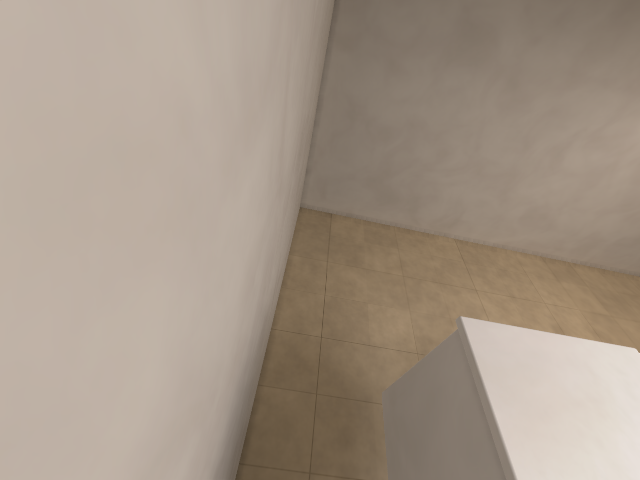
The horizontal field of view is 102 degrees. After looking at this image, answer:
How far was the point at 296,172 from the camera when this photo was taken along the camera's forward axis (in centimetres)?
145.1

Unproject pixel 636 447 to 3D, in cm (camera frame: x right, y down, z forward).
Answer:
(62.0, 40.7, 50.7)

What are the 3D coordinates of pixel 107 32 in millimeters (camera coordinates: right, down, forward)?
(-95, -93, 116)

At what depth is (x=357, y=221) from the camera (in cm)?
318.3

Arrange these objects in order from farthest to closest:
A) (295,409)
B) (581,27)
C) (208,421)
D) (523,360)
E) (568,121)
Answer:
(568,121) > (581,27) > (295,409) > (523,360) > (208,421)

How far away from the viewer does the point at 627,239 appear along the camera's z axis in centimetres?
308.9

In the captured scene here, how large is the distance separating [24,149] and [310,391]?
1.976 metres

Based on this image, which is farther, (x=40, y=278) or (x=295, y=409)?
(x=295, y=409)

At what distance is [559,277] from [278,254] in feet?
11.950

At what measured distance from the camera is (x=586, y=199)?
9.113ft

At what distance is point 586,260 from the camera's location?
3.372 meters

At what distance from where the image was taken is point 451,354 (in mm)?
694

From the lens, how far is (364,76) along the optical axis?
7.143 feet

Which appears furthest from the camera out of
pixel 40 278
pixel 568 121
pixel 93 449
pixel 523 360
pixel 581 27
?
pixel 568 121

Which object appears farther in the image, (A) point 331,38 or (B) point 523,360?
(A) point 331,38

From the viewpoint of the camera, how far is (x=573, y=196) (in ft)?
9.077

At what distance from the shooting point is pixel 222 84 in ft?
0.813

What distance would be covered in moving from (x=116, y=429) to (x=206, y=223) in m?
0.180

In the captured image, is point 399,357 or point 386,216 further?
point 386,216

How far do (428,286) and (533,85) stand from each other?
1927 mm

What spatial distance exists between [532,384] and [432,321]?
1.922 metres

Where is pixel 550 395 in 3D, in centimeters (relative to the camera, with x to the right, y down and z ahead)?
(49.0, 33.0, 55.0)

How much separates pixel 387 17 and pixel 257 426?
2.929m
